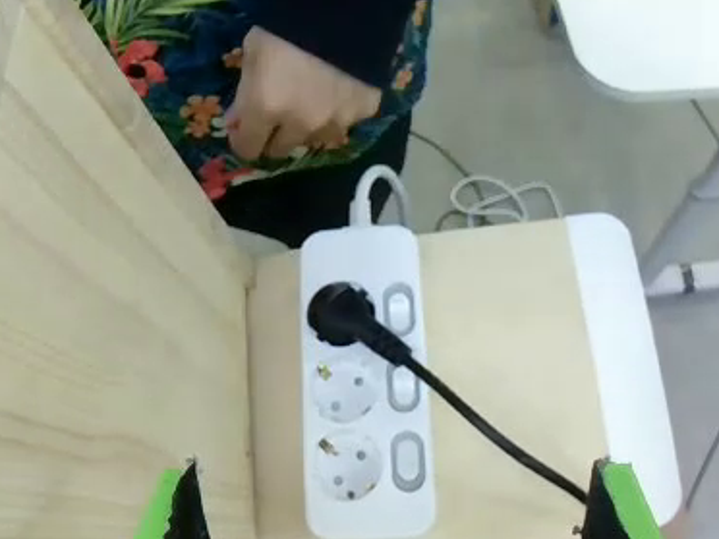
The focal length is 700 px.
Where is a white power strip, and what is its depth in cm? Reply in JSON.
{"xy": [370, 489], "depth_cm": 35.2}
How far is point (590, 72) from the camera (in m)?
0.55
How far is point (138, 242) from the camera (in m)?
0.26
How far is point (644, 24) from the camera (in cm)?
56.1
